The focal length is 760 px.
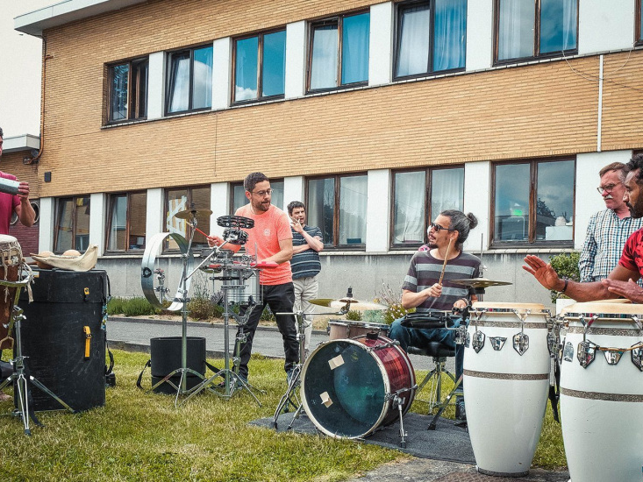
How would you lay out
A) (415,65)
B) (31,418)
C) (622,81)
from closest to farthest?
(31,418)
(622,81)
(415,65)

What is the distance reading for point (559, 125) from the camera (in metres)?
12.9

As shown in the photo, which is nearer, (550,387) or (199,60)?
(550,387)

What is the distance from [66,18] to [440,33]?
11003 millimetres

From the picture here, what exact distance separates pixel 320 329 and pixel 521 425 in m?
9.47

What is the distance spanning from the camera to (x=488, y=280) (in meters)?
5.25

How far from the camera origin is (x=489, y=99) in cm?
1363

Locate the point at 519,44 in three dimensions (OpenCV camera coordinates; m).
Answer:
(3.52, -3.50, 13.51)

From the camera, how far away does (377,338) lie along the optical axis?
5.44m

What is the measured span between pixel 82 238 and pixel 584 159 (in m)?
13.4

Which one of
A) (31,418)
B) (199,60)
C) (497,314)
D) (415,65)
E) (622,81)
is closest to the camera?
(497,314)

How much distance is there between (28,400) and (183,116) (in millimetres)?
13310

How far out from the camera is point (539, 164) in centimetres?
1340

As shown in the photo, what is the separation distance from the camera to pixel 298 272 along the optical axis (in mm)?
9058

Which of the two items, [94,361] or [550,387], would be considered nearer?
[550,387]

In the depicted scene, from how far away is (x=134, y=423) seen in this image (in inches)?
222

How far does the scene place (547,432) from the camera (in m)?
5.51

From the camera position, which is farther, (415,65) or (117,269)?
(117,269)

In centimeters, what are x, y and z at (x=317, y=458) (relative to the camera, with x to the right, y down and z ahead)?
(-3, 136, 475)

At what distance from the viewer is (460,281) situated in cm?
516

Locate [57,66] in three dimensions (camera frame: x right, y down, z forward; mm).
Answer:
(-7223, -4788, 20931)

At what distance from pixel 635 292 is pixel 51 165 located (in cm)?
1915

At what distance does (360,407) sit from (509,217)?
29.8ft
